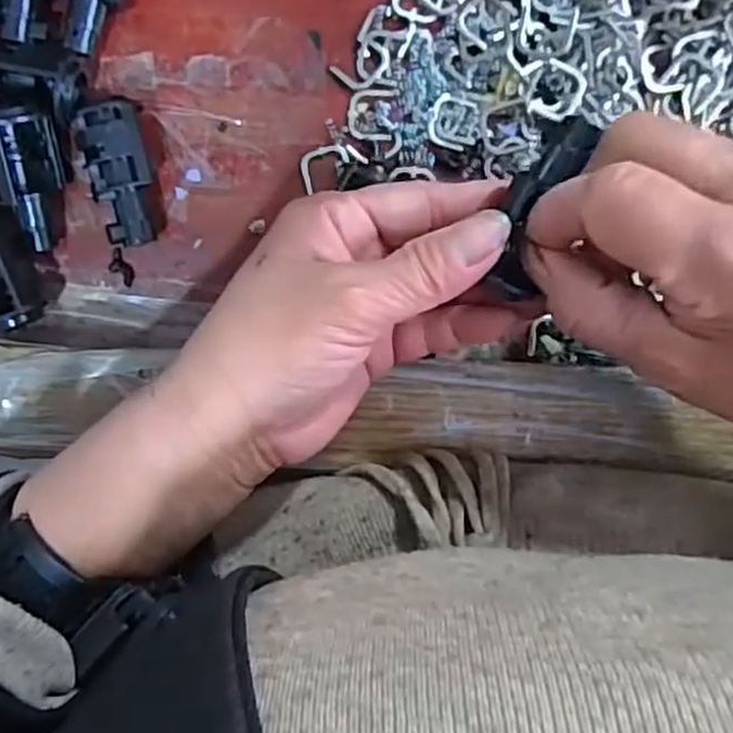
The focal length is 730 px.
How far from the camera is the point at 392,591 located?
6.76 inches

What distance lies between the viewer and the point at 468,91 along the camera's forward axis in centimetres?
27.5

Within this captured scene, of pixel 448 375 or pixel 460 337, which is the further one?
pixel 448 375

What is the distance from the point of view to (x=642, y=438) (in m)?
0.286

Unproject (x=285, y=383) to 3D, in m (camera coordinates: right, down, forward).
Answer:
(-0.023, 0.004, 0.200)

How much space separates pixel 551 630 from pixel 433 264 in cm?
10.1

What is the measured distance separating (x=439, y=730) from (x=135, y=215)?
0.662 ft

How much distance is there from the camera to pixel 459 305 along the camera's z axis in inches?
9.65

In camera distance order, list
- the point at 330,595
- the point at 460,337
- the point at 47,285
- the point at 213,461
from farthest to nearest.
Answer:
the point at 47,285 → the point at 460,337 → the point at 213,461 → the point at 330,595

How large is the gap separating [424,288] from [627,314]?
5.3 cm

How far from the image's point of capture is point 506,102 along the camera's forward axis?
0.276 metres

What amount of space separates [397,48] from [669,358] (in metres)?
0.150

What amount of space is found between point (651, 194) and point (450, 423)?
0.121 meters

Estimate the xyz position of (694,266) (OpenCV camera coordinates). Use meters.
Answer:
(0.072, -0.023, 0.178)

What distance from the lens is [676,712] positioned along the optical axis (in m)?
0.133

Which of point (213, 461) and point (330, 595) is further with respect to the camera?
point (213, 461)

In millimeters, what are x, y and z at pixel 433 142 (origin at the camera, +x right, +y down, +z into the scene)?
(23, -85, 278)

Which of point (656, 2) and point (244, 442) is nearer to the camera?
point (244, 442)

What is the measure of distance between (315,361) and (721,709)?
0.115 m

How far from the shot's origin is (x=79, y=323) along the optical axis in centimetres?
28.3

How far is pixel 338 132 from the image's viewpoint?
0.276m

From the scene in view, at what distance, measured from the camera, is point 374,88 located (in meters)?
0.275

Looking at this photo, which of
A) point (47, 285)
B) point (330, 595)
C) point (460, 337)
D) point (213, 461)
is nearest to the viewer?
point (330, 595)
